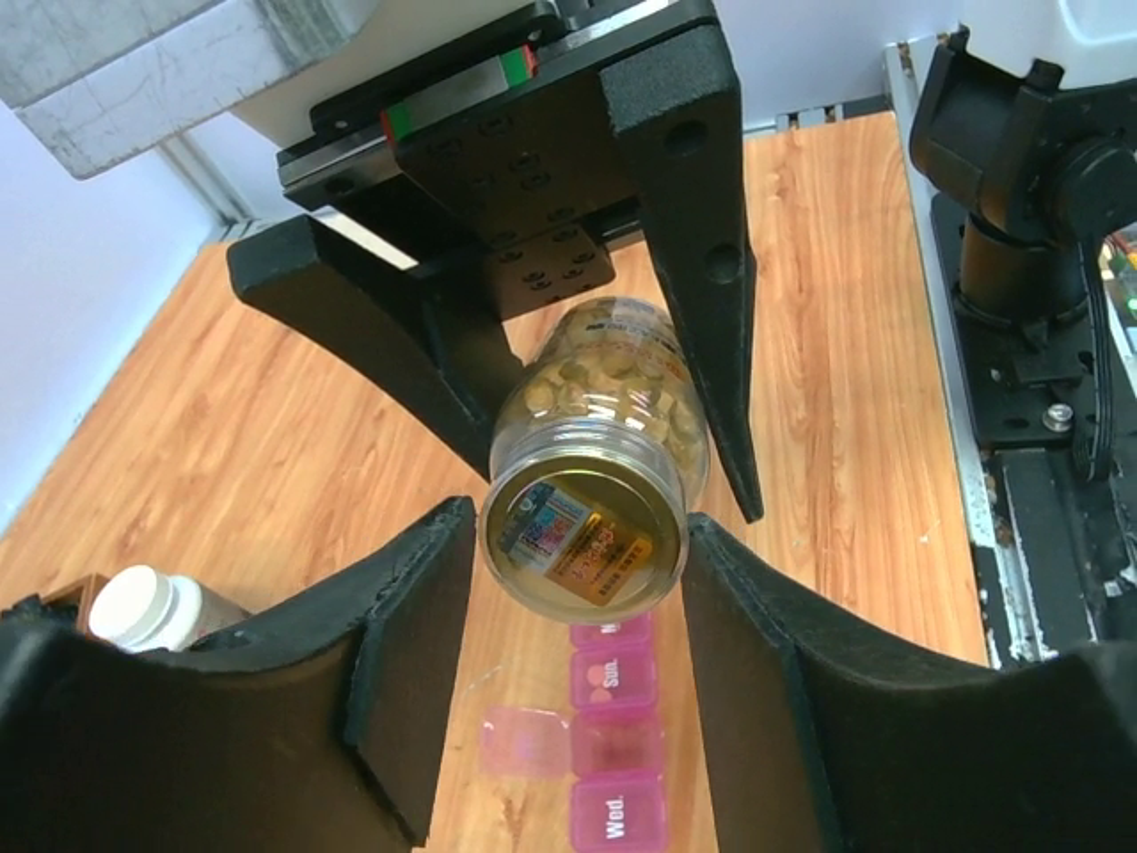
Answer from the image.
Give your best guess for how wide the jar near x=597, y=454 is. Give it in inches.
To fit around the jar near x=597, y=454, the fingers should spread 1.9 in.
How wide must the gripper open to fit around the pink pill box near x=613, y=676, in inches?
Measured across, the pink pill box near x=613, y=676 comes to 1.1 in.
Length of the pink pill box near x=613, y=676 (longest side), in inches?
Measured along its longest side, the pink pill box near x=613, y=676 is about 1.6 in.
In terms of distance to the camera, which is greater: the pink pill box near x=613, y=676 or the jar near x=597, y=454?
Comparing how far the pink pill box near x=613, y=676 and the jar near x=597, y=454 are from the camera, the farther is the pink pill box.
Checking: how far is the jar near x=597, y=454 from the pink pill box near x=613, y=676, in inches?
Going straight from the jar near x=597, y=454 to the pink pill box near x=613, y=676 covers 8.6 in.
